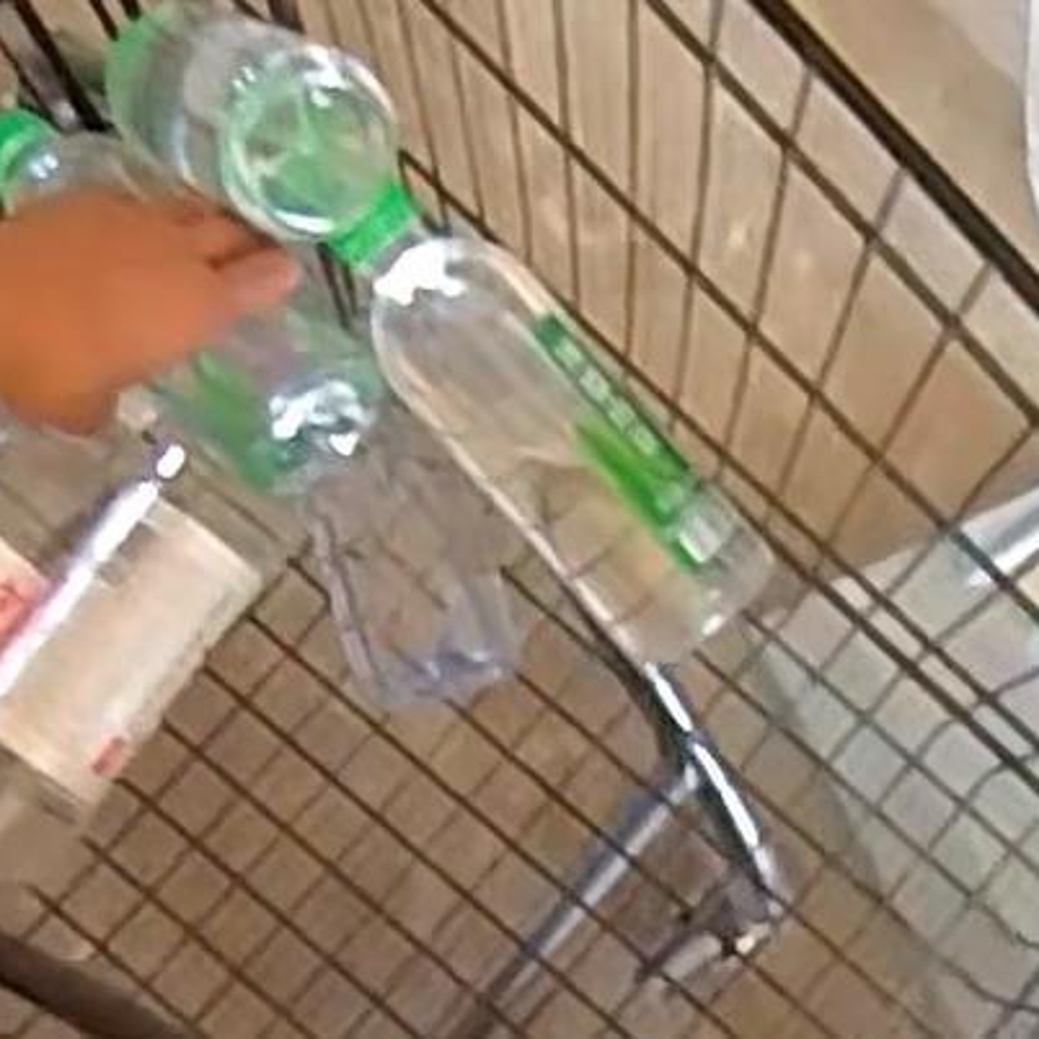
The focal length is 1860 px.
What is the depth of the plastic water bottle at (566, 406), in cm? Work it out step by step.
Opposite edges: (360, 218), (722, 628)
True span ~ 19.5 cm
Span in the image = sqrt((722 - 360)**2 + (628 - 218)**2) = 547 px
Depth = focal length * true span / span in the image = 1860 * 19.5 / 547 = 66.3 cm
